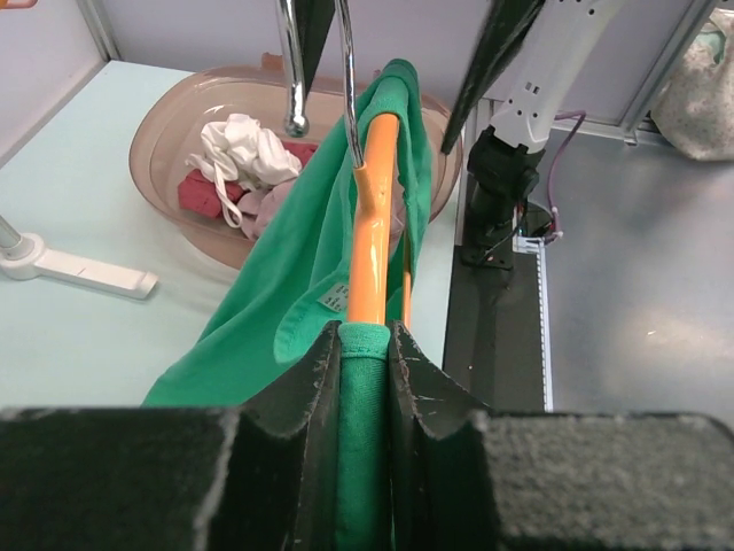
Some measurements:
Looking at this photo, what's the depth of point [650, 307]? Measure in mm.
Somewhere near 594 millimeters.
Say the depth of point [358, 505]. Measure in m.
Around 0.103 meters.
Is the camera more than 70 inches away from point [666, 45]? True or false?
false
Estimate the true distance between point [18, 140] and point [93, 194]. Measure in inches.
Somewhere around 8.2 inches.
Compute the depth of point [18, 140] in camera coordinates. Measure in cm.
73.1 centimeters from the camera.
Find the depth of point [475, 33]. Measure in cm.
75.3 centimeters.
